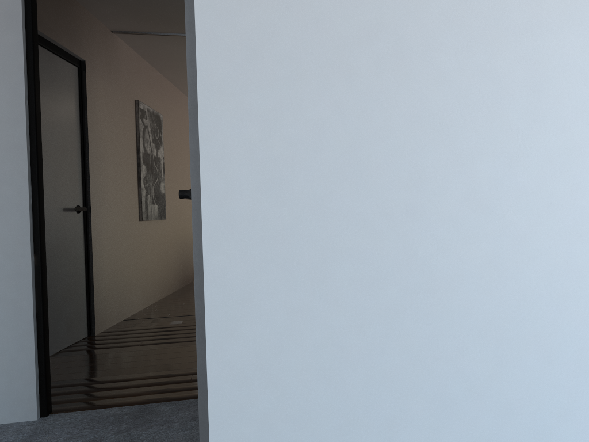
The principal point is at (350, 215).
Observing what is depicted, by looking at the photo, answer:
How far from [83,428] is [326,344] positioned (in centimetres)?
172

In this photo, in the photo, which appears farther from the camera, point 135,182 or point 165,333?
point 135,182

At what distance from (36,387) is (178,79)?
4.45m

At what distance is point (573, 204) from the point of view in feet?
3.40

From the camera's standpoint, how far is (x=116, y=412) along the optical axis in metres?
2.33

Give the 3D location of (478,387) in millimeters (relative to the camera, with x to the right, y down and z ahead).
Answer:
(261, 348, 1026)

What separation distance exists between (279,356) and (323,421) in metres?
0.16

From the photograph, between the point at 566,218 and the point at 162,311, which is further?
the point at 162,311

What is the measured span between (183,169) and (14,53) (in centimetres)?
438

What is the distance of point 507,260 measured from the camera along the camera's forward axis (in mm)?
1028

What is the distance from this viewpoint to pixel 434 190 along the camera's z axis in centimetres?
102

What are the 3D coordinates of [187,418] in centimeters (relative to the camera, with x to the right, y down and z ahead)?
(-72, 89, 223)

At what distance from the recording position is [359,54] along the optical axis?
100cm

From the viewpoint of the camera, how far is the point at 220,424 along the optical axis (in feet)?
3.26

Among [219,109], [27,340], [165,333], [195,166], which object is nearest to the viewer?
[219,109]

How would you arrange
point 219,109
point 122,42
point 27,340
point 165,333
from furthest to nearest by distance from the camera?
point 122,42 → point 165,333 → point 27,340 → point 219,109

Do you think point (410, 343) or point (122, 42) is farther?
point (122, 42)

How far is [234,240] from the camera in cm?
99

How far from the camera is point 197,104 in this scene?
1.57m

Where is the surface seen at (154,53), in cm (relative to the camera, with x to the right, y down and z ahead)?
(-192, -160, 498)

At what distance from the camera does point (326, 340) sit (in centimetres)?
100

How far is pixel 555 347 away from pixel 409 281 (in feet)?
1.09

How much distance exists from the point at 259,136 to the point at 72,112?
3348 mm
